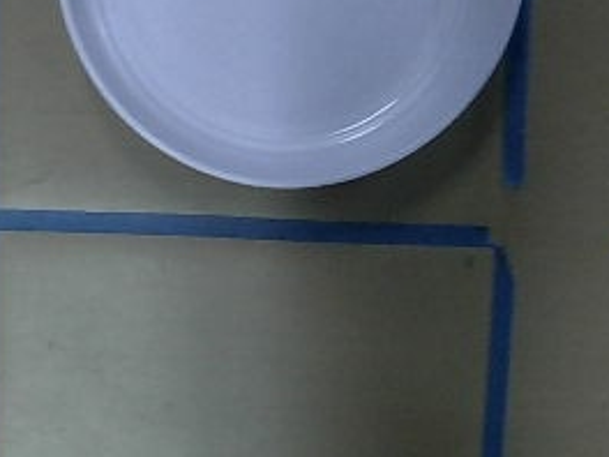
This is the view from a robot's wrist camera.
Prompt: If you stretched a string from pixel (109, 418) straight to pixel (72, 102), how long would it be? Report lengths in m. A rough figure will do. Answer in a sentence.
Response: I'd say 0.15 m.

Prompt: Give me the range from the camera to pixel (321, 174). Report lengths in m. A rough figure will do. Tell me briefly.
Response: Somewhere near 0.47 m.

Prompt: Length of the straight line joining pixel (314, 167) and pixel (446, 58)? Report lengths in m. A rough figure will do. Tell me briefly.
Response: 0.08 m or so.

Prompt: Let me know the depth of pixel (261, 135). Report lengths in m. A rough figure will do. Tell me briefly.
Response: Somewhere near 0.48 m.

Prompt: How far is pixel (321, 174) located from pixel (261, 135)? Report lengths in m. A rough figure will do. Answer in a sentence.
Response: I get 0.04 m.

